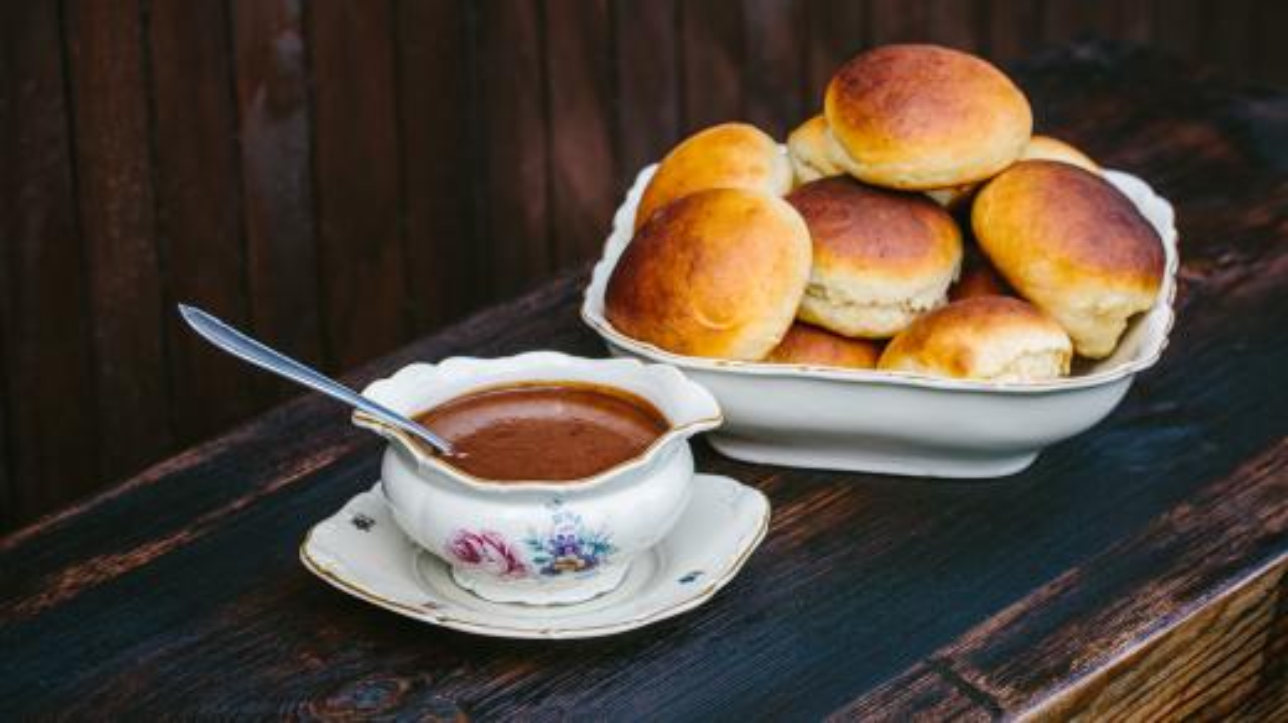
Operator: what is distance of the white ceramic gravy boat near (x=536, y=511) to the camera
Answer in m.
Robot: Roughly 1.109m.
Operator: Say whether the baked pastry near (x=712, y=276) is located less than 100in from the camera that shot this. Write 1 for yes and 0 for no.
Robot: 1
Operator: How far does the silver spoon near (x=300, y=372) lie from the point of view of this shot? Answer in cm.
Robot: I'd estimate 114.3cm.
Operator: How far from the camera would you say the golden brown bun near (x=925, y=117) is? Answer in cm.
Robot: Around 128.3cm.
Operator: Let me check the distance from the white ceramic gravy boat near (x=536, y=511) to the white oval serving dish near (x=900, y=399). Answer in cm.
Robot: Just about 19.6cm.
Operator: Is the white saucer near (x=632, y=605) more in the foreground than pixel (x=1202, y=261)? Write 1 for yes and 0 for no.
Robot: 1
